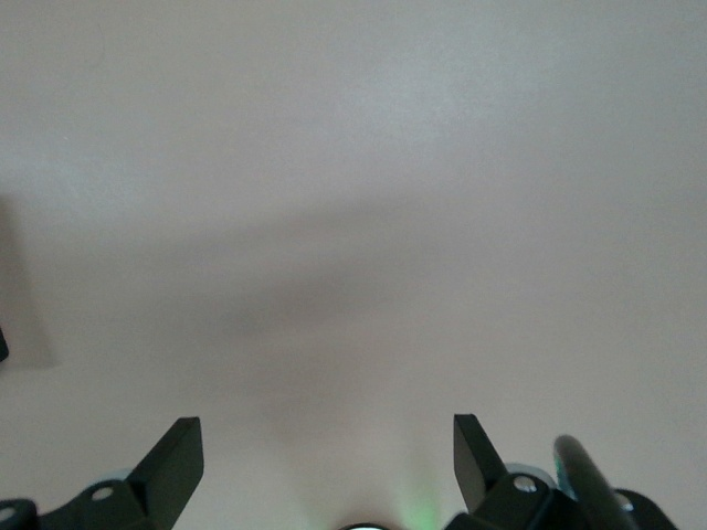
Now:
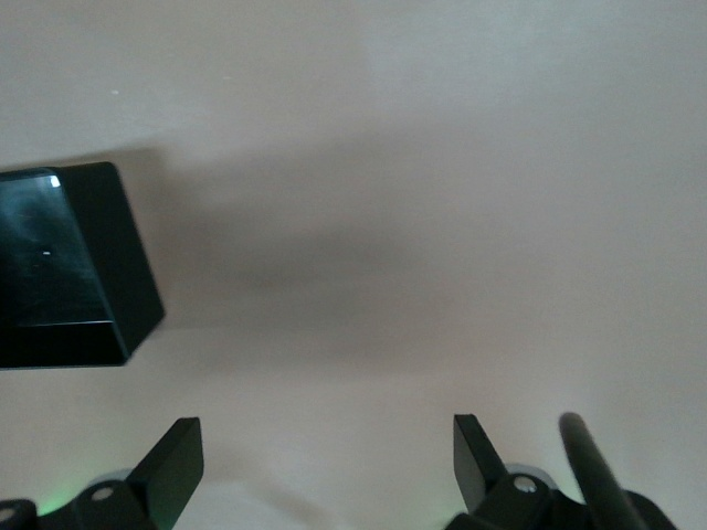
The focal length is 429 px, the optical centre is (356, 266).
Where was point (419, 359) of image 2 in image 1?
[250, 385]
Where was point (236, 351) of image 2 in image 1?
[81, 386]
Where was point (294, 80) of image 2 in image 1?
[122, 140]
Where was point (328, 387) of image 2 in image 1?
[171, 417]
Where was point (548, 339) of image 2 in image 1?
[358, 362]
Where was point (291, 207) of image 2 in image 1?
[125, 248]
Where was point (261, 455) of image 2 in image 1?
hidden
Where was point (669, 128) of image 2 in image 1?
[422, 184]
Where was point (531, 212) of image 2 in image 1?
[328, 251]
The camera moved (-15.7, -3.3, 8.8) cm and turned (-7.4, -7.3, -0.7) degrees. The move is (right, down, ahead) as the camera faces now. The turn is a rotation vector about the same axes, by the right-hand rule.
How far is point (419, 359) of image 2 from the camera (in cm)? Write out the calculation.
Match in image 1: (250, 385)
Lens distortion: small
Corrected for the turn = (250, 385) rotated by (7.4, 7.3, 0.7) degrees = (308, 324)
Disparity in x = 308 - 419 = -111 px
Pixels from centre = 308 - 356 = -48 px
Depth = (focal length * move right - pixels from centre * move ahead) / disparity = (429 * (-15.7) - (-48) * 8.8) / (-111) = (-6735.3 - (-422.4)) / (-111) = -6312.9 / (-111) = 56.9 cm
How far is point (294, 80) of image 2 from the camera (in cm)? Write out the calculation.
Match in image 1: (122, 140)
Lens distortion: small
Corrected for the turn = (122, 140) rotated by (7.4, 7.3, 0.7) degrees = (182, 84)
Disparity in x = 182 - 294 = -112 px
Pixels from centre = 182 - 356 = -174 px
Depth = (focal length * move right - pixels from centre * move ahead) / disparity = (429 * (-15.7) - (-174) * 8.8) / (-112) = (-6735.3 - (-1531.2)) / (-112) = -5204.1 / (-112) = 46.5 cm
